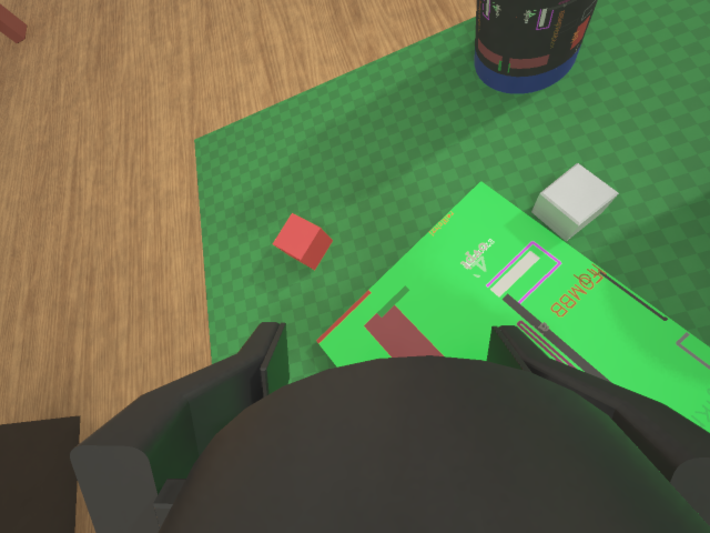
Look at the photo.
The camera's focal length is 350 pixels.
Is it the book near (528, 291) or the block near (303, 241) that's closer to the camera? The book.
camera to the spot at pixel (14, 119) longer than camera to the spot at pixel (252, 102)? Yep.
What's the distance from my viewpoint to the spot at pixel (281, 142)? 11 inches.
Which is the more faraway one, the spot at pixel (335, 285) or the spot at pixel (32, 94)? The spot at pixel (32, 94).
